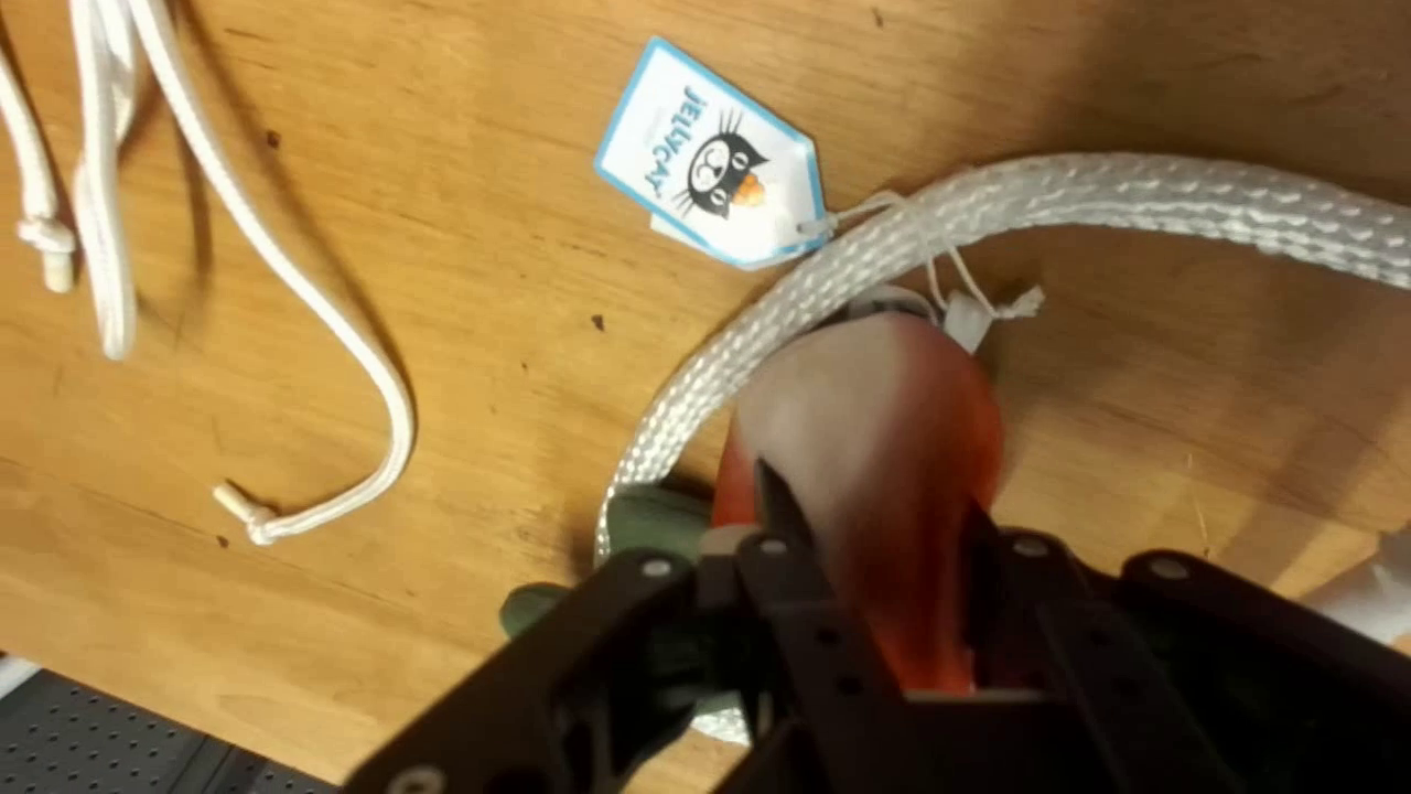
Could you tell me whether the tag @ <702, 156> would fit into a gap 1.8 inches wide? -> Yes
What is the maximum extent of the tag @ <702, 156>? -> 2.1 inches
